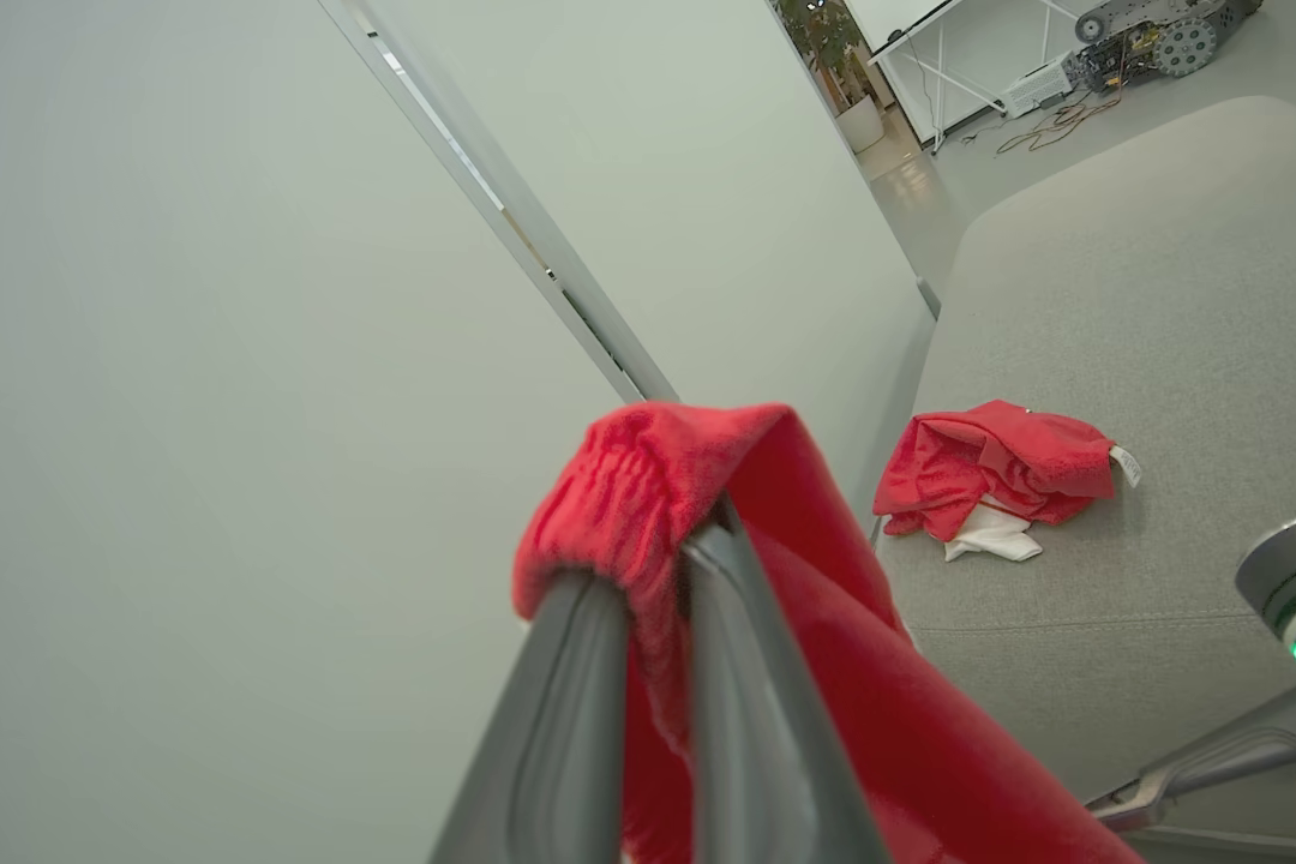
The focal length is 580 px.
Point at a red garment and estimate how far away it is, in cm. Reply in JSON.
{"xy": [1001, 451], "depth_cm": 47.0}
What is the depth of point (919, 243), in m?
2.659
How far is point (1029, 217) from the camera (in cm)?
100.9
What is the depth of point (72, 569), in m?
0.363
